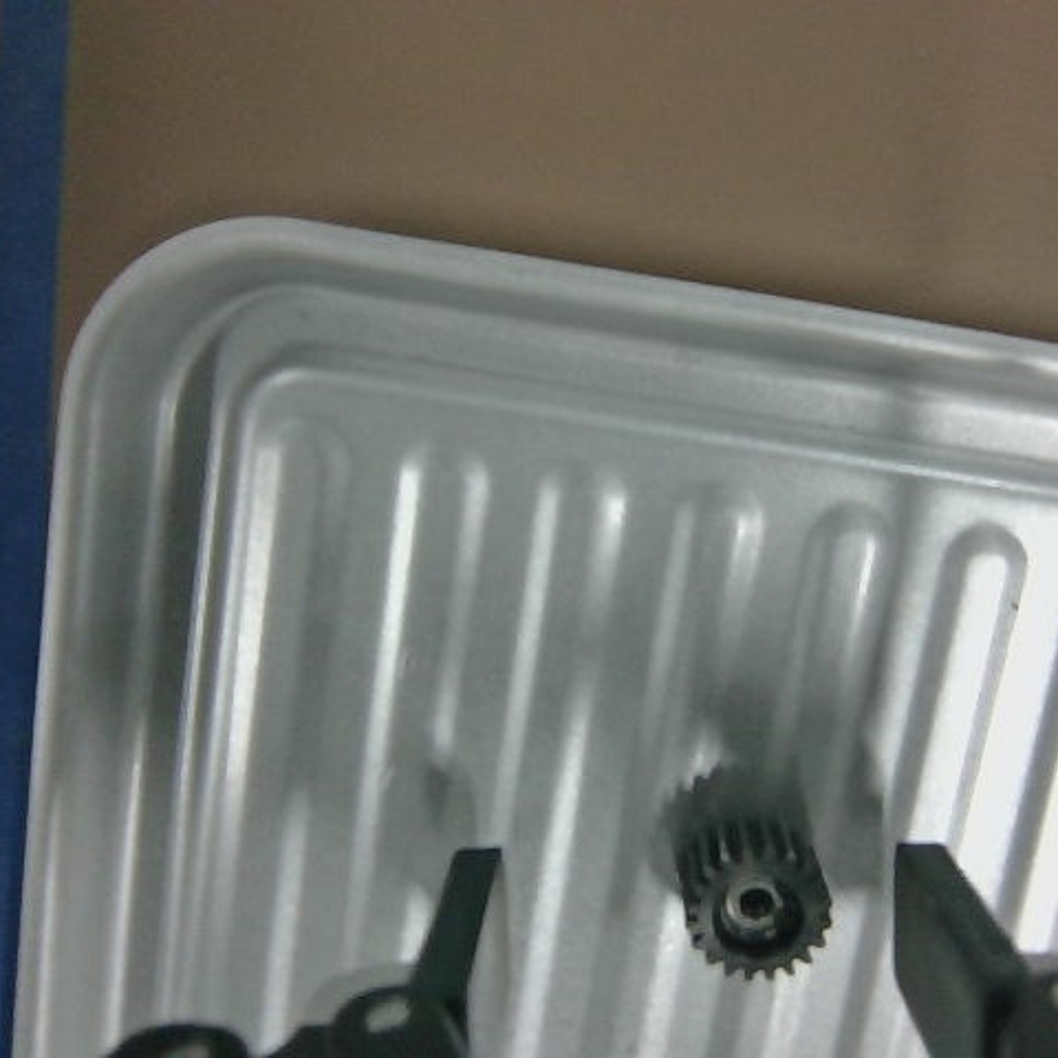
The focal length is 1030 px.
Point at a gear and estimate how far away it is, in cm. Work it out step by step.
Pixel: (757, 898)
Edges: (727, 771), (773, 975)
Size in pixels = √((773 - 727)² + (975 - 771)²) = 209 px
True size ≈ 3.0 cm
Distance from the camera = focal length × true size / size in pixels = 1030 × 3.0 / 209 = 14.8 cm
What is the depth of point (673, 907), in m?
0.161
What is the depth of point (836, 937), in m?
0.162
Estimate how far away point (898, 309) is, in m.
0.148
